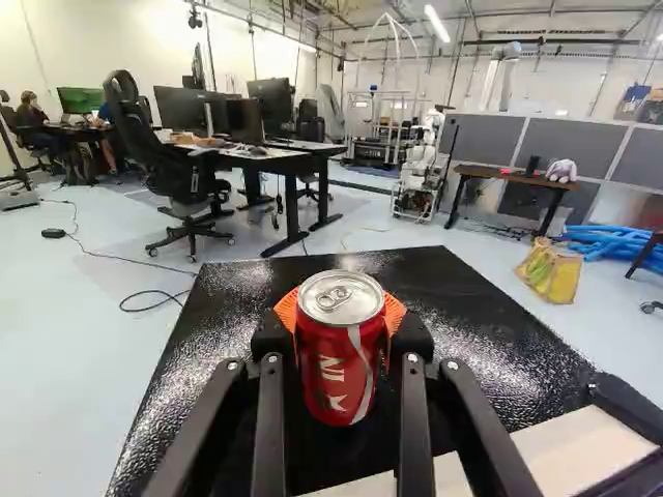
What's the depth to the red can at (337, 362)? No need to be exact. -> 15 cm
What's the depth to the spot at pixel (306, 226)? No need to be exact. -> 261 cm
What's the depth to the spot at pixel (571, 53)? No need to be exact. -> 514 cm
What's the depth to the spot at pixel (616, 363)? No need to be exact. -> 126 cm
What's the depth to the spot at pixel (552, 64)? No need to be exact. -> 538 cm
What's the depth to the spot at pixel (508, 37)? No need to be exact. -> 540 cm
